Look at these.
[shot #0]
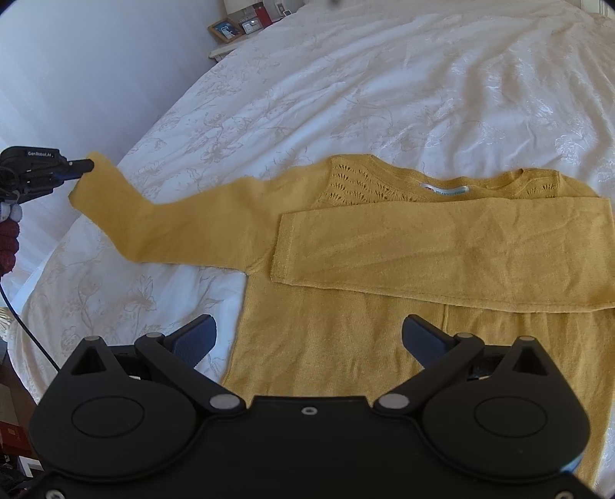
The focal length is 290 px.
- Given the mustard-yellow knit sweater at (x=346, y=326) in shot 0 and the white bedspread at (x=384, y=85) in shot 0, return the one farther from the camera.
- The white bedspread
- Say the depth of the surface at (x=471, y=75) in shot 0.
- 380 millimeters
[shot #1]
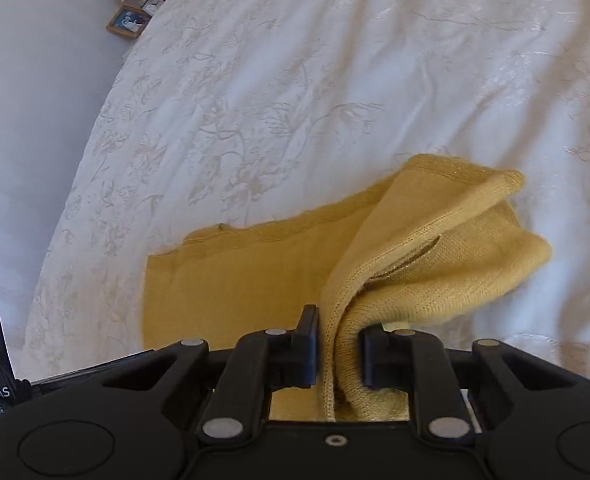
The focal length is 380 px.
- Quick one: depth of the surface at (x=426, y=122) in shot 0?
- 343 millimeters
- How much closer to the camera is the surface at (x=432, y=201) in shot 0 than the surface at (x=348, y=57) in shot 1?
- 63 millimeters
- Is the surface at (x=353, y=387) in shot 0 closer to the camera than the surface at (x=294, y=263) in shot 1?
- Yes
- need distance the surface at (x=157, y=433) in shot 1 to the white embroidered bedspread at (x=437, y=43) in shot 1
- 319 millimeters
